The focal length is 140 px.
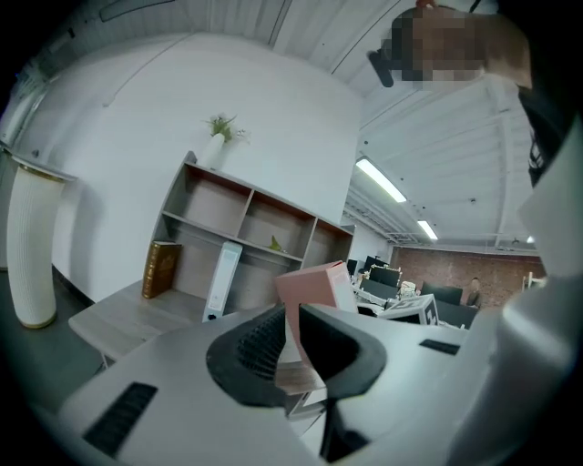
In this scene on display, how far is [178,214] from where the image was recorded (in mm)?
532

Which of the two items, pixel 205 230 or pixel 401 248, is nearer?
pixel 205 230

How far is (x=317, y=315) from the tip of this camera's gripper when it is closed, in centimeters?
2.7

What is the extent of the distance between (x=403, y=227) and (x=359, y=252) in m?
1.576

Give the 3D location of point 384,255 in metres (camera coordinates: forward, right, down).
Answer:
(4.331, 3.440, 0.744)

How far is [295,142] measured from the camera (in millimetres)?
749

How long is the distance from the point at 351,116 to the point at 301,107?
0.511m

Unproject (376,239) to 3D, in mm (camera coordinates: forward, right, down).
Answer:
(4182, 2956, 174)

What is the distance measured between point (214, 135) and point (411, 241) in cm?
566.1

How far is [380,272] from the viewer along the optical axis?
2259 millimetres

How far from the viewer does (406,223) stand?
126.84 inches

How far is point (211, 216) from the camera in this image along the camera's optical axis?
23.45 inches

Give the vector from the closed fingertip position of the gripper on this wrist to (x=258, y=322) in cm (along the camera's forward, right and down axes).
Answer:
(-3.4, -2.7, 0.1)

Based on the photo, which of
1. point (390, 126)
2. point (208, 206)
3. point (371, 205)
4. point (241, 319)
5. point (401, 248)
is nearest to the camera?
point (241, 319)

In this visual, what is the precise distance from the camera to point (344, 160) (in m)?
0.879

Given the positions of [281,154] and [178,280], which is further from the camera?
[281,154]

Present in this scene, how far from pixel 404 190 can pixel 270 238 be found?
3.014m

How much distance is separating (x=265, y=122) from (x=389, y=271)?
8.973 feet

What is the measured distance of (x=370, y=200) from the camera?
2888 millimetres

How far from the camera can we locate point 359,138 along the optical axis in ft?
5.419

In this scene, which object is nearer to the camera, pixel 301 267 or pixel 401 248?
pixel 301 267

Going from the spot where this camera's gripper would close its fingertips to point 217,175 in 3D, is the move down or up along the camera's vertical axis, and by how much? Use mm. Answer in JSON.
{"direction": "up", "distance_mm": 292}

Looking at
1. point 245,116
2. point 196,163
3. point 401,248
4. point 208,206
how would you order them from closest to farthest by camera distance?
point 196,163 < point 208,206 < point 245,116 < point 401,248

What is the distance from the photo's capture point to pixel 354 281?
282.0 cm

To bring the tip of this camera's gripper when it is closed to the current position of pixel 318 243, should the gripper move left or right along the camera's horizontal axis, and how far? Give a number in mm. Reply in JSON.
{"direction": "right", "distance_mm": 162}

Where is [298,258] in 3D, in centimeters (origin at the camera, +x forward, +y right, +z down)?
(59.9, 4.0, 10.8)

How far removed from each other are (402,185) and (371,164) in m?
1.255
